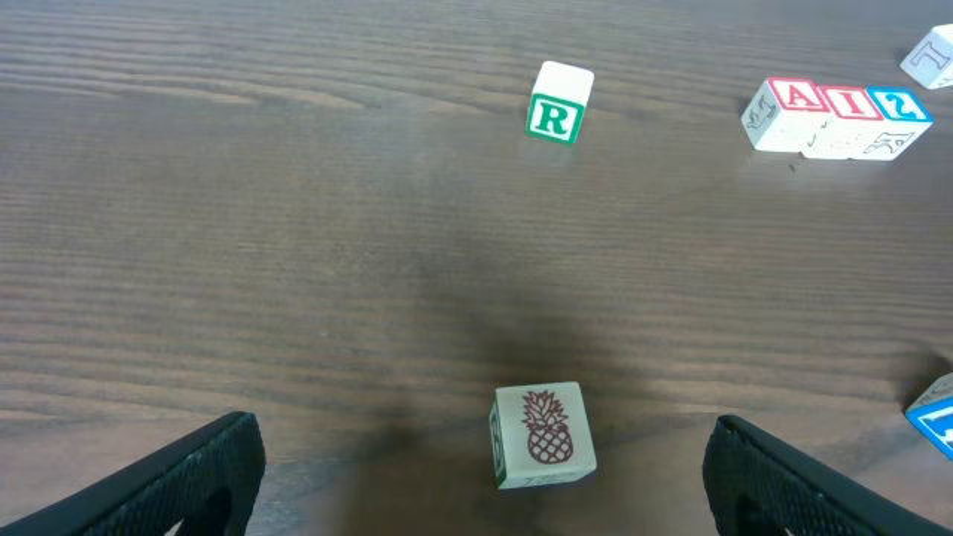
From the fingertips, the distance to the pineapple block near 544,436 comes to 7 centimetres.
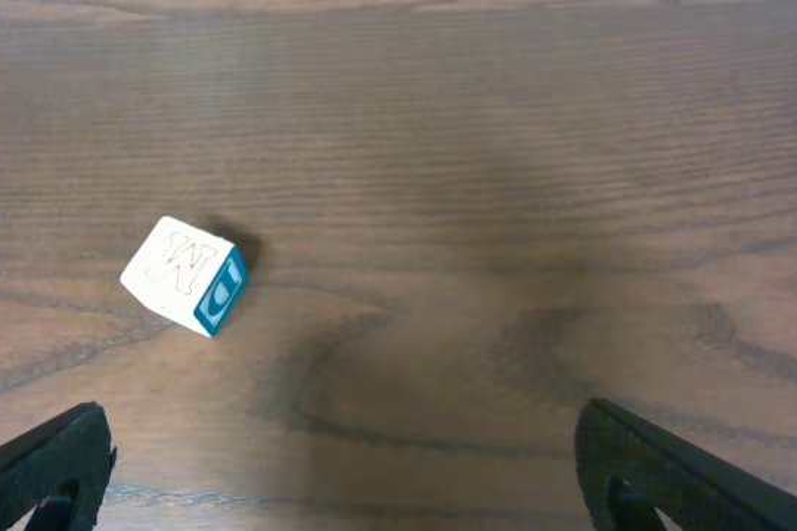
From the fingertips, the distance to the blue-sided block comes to 9 centimetres.
